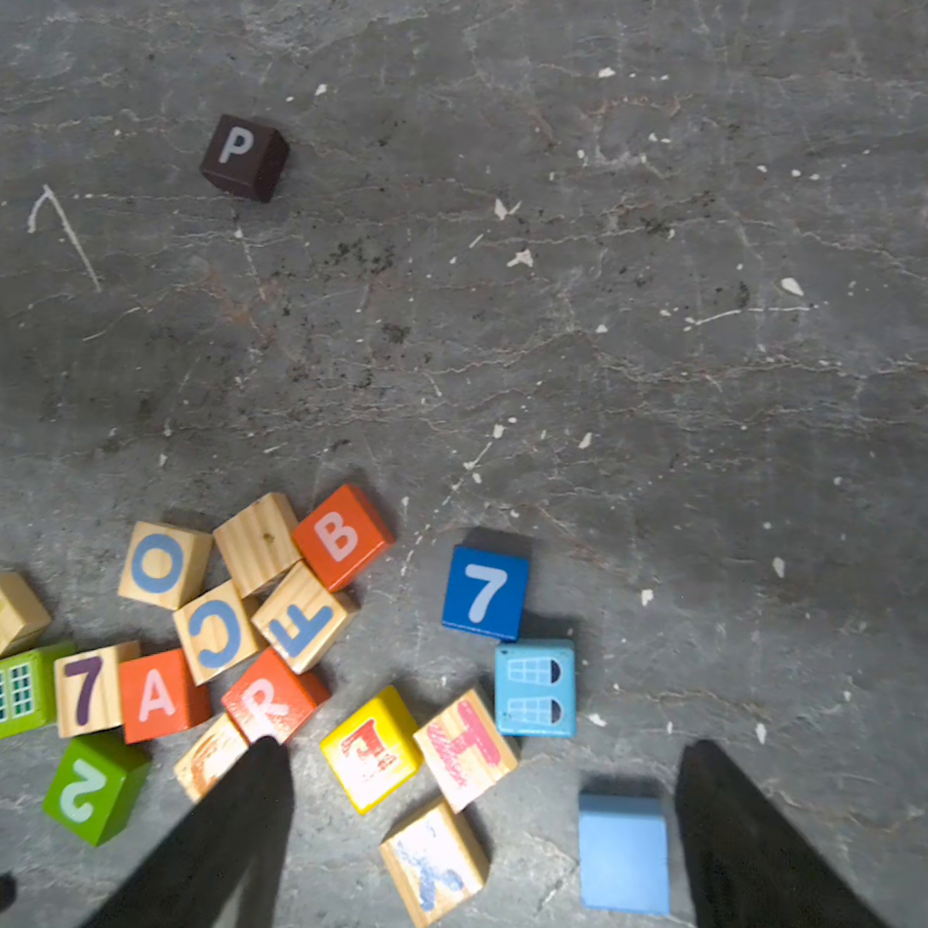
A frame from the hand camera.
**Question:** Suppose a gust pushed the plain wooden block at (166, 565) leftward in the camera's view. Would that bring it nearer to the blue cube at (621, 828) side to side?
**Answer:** no

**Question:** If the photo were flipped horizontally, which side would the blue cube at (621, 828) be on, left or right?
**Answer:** left

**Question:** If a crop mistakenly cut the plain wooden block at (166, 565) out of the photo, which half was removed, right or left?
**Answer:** left

